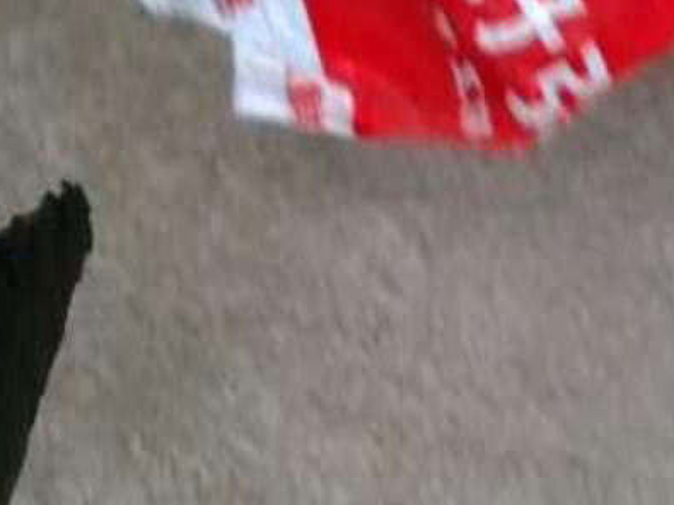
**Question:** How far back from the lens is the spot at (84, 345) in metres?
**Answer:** Roughly 0.242 m.

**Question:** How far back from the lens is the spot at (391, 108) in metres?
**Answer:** Roughly 0.146 m.

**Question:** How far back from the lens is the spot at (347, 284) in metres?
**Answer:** Roughly 0.210 m.

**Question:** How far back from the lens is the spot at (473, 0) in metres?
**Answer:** Roughly 0.145 m.

